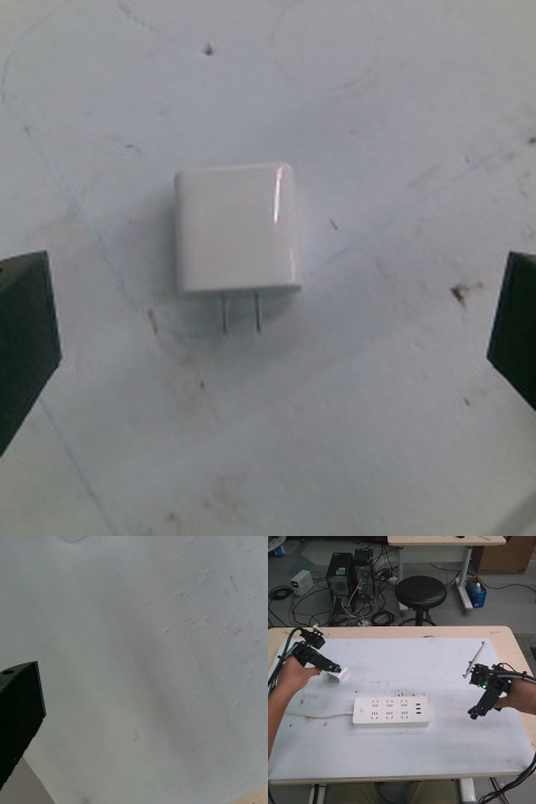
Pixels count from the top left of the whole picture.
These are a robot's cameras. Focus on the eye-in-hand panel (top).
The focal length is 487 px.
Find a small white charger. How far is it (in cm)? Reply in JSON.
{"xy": [240, 228], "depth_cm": 18.1}
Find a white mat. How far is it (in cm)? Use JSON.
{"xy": [427, 124], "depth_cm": 21.6}
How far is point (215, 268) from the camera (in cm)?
17.9
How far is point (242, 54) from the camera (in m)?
0.229
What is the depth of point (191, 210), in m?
0.184
